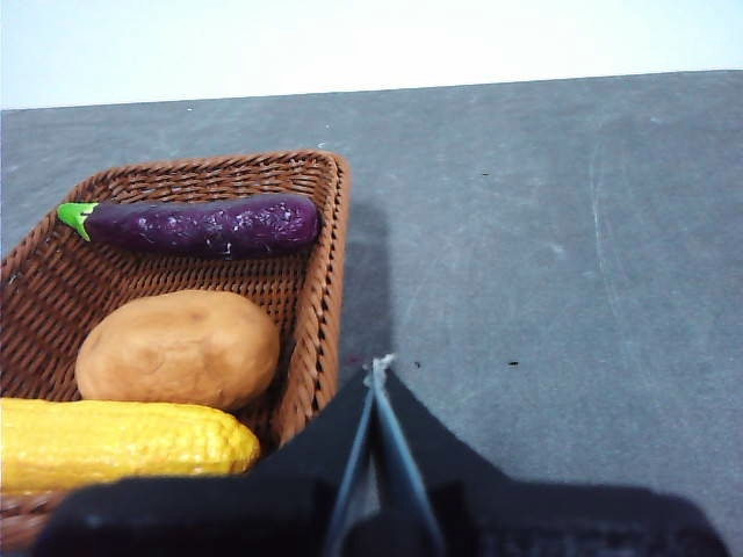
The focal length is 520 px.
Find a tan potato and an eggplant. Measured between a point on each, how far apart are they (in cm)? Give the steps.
Tan potato: at (197, 347), depth ≈ 22.3 cm
Eggplant: at (261, 225), depth ≈ 29.9 cm
Gap in the image plane ≈ 6.0 cm
Depth gap = 29.9 − 22.3 = 7.6 cm
Total distance = √(gap in the image plane² + depth gap²) = √(6.0² + 7.6²) = 9.7 cm
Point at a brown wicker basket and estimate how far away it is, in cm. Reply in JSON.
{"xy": [63, 283], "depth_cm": 31.1}
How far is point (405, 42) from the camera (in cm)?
65.6
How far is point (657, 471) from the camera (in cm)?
23.1
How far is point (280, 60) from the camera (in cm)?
67.9
